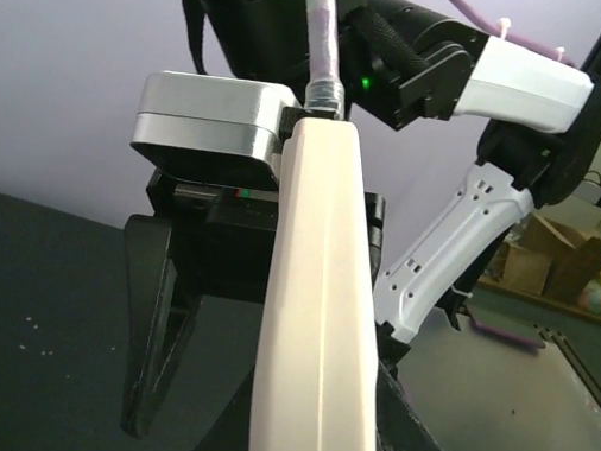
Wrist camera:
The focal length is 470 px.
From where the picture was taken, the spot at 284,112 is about 13.7 cm away.
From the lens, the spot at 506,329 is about 84.8 cm away.
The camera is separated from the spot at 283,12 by 20.0 cm.
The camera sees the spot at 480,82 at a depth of 30.2 cm.
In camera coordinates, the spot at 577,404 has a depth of 74.1 cm.
